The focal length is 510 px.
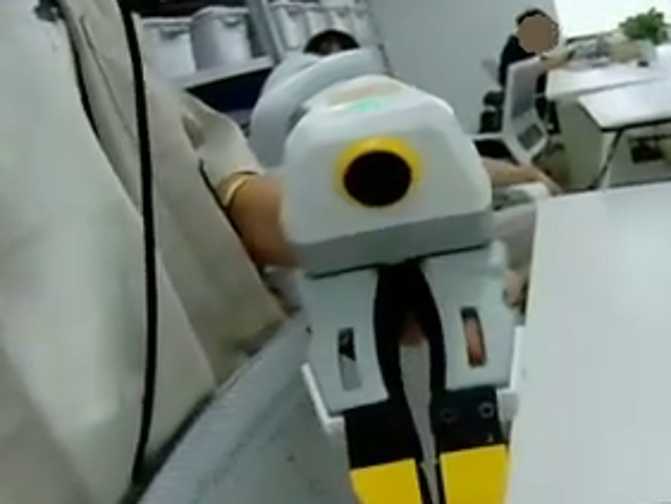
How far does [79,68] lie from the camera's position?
0.242 metres

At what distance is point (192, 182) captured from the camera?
0.957 feet

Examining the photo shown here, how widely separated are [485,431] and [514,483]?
0.641ft

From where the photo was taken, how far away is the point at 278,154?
19.3 centimetres

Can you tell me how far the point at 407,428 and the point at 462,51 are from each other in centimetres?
486.2

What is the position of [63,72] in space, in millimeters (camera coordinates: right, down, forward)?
(-146, -97, 226)

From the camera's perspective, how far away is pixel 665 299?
404 mm

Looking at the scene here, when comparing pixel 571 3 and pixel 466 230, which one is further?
pixel 571 3

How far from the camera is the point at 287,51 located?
2.221 m

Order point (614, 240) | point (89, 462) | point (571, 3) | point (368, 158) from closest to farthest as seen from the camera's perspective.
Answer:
point (368, 158)
point (89, 462)
point (614, 240)
point (571, 3)

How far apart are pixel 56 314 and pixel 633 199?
71.9cm

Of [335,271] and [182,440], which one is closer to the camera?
[335,271]

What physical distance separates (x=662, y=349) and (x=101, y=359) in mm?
398

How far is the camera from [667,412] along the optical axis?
28.6 cm

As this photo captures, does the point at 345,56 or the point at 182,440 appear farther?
the point at 182,440

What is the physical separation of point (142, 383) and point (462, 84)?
4.824 metres

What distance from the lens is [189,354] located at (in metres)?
0.245

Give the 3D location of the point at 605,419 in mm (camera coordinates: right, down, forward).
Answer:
(190, 117, 308)

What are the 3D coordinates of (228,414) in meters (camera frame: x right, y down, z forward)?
(-0.058, 0.080, 0.247)

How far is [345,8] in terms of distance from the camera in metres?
2.973

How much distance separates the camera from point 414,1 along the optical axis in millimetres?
4461

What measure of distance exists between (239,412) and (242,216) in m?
0.126

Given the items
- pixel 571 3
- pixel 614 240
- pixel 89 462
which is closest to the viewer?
pixel 89 462
